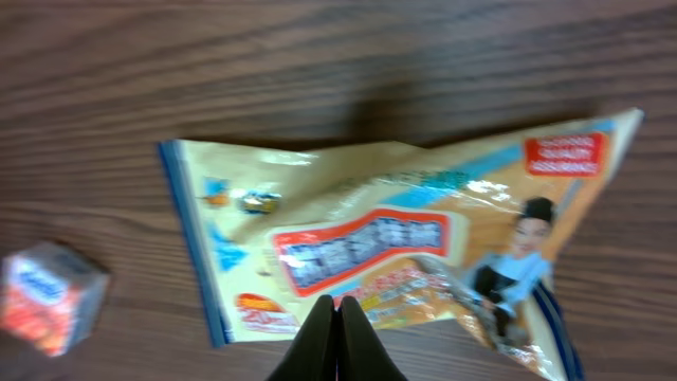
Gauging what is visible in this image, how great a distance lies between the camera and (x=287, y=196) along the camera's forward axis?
7.88 inches

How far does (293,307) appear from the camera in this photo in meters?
0.223

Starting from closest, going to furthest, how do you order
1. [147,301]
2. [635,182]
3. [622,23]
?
[622,23], [635,182], [147,301]

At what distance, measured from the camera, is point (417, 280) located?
0.192 metres

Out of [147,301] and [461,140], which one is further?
[147,301]

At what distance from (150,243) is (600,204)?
272 millimetres

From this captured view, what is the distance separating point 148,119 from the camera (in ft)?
0.664

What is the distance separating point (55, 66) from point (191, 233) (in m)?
0.126

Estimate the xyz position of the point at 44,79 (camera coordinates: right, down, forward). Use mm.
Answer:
(-175, -66, 205)

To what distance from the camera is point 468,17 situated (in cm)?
16.0

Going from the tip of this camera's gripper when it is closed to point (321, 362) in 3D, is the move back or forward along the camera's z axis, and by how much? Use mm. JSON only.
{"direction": "back", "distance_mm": 34}

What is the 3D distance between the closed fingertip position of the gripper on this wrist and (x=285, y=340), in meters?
0.168

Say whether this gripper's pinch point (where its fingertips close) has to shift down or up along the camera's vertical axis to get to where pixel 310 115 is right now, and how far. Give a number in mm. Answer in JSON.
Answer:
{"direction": "up", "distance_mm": 75}

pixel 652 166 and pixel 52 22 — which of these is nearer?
pixel 652 166

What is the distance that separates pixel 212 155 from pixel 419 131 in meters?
0.117

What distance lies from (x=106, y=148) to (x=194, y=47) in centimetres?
9.0

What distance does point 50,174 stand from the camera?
22.7 centimetres

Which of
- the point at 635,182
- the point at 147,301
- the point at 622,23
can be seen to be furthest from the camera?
the point at 147,301

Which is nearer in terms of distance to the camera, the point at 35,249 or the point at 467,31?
the point at 467,31

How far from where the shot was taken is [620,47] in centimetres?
15.4

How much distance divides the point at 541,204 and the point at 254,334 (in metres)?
0.199

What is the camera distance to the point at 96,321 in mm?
267

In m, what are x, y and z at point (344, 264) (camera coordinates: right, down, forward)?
(0.005, 0.043, 0.198)

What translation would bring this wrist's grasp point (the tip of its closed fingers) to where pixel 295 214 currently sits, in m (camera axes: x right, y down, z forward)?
(-0.023, -0.020, 0.102)

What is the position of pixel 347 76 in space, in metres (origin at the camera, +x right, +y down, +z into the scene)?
(0.006, -0.058, 0.177)

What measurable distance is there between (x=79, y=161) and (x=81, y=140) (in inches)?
0.60

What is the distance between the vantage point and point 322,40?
17.3 cm
